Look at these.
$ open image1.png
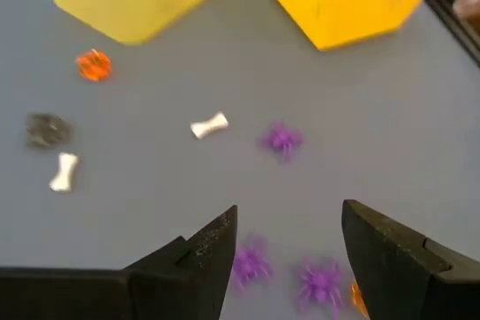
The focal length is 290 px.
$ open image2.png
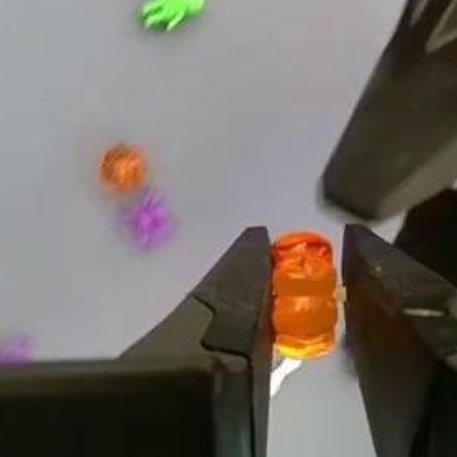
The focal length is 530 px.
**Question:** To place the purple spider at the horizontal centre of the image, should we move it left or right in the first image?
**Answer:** Left

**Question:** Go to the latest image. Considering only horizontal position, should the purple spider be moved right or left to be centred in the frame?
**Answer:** Right

